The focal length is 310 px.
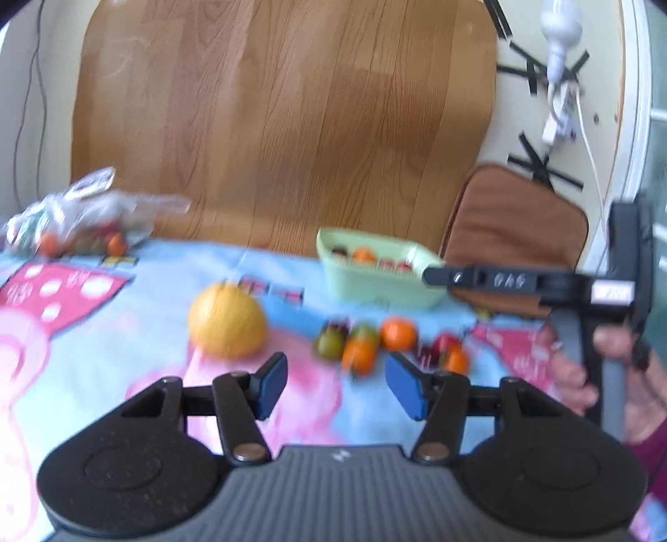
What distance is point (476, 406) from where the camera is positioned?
8.7 cm

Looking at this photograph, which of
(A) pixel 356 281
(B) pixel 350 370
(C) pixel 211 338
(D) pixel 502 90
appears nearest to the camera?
(C) pixel 211 338

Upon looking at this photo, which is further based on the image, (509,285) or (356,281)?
(356,281)

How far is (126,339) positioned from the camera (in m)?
0.21

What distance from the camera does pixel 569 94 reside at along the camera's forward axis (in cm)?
37.6

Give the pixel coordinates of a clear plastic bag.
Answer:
(84, 221)

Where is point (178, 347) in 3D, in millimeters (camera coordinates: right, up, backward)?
(-132, -50, -224)

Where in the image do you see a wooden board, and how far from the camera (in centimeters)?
(271, 125), 42.0 centimeters

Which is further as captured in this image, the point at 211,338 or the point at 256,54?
the point at 256,54

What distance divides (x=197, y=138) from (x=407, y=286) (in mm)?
395

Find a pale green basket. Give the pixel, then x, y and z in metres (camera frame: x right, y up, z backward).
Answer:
[375,288], at (0.039, -0.002, -0.349)

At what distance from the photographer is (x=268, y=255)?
0.45 metres

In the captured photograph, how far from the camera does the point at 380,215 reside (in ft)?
1.69

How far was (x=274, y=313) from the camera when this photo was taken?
12.03 inches

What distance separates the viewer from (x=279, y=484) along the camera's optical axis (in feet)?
0.16

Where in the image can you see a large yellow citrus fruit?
(227, 321)

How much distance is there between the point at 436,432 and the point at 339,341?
7.26 inches

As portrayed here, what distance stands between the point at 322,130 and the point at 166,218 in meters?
0.29

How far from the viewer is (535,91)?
16.47 inches

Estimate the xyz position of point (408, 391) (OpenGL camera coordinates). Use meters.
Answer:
(0.025, -0.039, -0.109)

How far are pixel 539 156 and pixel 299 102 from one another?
0.45 metres
